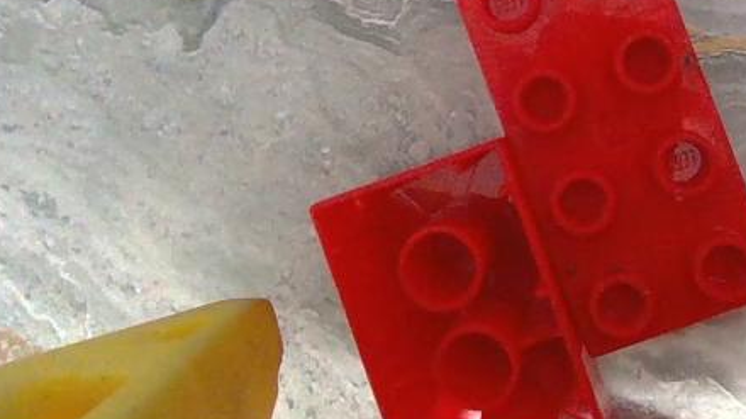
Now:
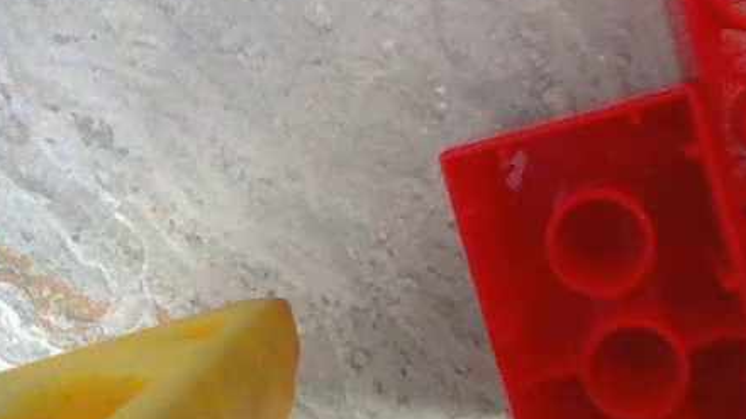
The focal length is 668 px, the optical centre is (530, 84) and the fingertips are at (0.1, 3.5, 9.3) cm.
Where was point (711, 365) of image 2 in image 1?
[542, 360]
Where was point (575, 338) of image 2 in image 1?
[430, 347]
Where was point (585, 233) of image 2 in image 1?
[431, 260]
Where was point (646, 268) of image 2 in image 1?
[479, 285]
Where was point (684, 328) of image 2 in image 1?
[513, 331]
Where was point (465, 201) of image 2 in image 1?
[332, 242]
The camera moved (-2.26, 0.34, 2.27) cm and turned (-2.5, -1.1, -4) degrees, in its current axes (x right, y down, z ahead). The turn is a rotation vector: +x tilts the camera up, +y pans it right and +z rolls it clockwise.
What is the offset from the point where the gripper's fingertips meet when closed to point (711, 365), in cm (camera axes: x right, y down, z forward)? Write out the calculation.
Same point in image 1: (542, 360)
Lens distortion: small
Without the rotation = (542, 360) rotated by (2.5, 1.1, 4) degrees = (537, 327)
Parallax in x = 537 - 711 = -174 px
Pixels from centre = 537 - 530 = 7 px
Depth = (focal length · move right - pixels from centre · move ahead) / parallax = (668 · (-2.26) - 7 · 2.27) / (-174) = (-1509.68 - 15.89) / (-174) = -1525.57 / (-174) = 8.8 cm
Right of the camera = (x - centre x) · depth / focal length = (711 - 530) · 8.8 / 668 = 2.4 cm
Down from the camera = (y - centre y) · depth / focal length = (365 - 84) · 8.8 / 668 = 3.7 cm
From the fingertips = (right, down, depth) - fingertips = (2.4, 3.7, 8.8) - (0.1, 3.5, 9.3) = (2.3, 0.2, -0.5) cm
Between the fingers? maybe
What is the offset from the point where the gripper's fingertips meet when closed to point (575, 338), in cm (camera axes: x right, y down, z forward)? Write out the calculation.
Same point in image 1: (430, 347)
Lens distortion: small
Without the rotation = (430, 347) rotated by (2.5, 1.1, 4) degrees = (428, 306)
Parallax in x = 428 - 575 = -147 px
Pixels from centre = 428 - 530 = -102 px
Depth = (focal length · move right - pixels from centre · move ahead) / parallax = (668 · (-2.26) - (-102) · 2.27) / (-147) = (-1509.68 - (-231.54)) / (-147) = -1278.14 / (-147) = 8.7 cm
Right of the camera = (x - centre x) · depth / focal length = (575 - 530) · 8.7 / 668 = 0.6 cm
Down from the camera = (y - centre y) · depth / focal length = (338 - 84) · 8.7 / 668 = 3.3 cm
From the fingertips = (right, down, depth) - fingertips = (0.6, 3.3, 8.7) - (0.1, 3.5, 9.3) = (0.5, -0.2, -0.6) cm
Between the fingers? yes
